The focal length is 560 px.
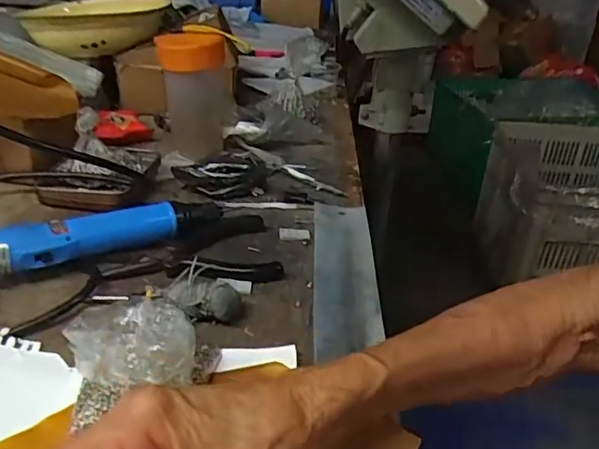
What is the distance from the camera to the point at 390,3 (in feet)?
1.952

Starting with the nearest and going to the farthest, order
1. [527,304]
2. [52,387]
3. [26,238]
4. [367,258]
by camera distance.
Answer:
1. [527,304]
2. [52,387]
3. [26,238]
4. [367,258]

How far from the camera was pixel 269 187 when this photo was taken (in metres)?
0.624

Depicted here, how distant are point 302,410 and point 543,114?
2074 millimetres

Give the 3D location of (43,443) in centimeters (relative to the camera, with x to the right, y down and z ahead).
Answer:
(-14.8, 12.6, 32.1)

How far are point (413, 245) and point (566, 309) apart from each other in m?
1.470

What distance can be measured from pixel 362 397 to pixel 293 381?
0.034 meters

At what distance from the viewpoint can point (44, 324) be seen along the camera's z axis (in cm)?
40.8

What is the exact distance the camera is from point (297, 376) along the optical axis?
0.250 m

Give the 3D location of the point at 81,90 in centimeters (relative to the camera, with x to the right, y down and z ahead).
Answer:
(-30.1, -18.5, 77.0)

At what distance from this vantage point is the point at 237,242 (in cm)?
51.4

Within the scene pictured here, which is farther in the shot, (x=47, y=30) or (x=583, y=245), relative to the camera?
(x=583, y=245)

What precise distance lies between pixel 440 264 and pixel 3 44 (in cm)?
138.0

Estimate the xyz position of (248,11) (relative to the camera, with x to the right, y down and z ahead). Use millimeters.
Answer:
(-154, -641, 1680)

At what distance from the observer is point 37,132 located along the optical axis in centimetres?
57.1

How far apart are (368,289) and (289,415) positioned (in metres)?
0.235

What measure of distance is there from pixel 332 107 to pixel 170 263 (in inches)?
20.78

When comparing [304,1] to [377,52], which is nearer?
[377,52]

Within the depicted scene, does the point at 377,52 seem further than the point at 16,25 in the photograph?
No

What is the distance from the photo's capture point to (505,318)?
0.315 meters

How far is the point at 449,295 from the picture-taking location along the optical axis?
68.22 inches

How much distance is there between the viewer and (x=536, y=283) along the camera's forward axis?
336mm

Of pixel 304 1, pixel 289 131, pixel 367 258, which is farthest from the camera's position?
pixel 304 1
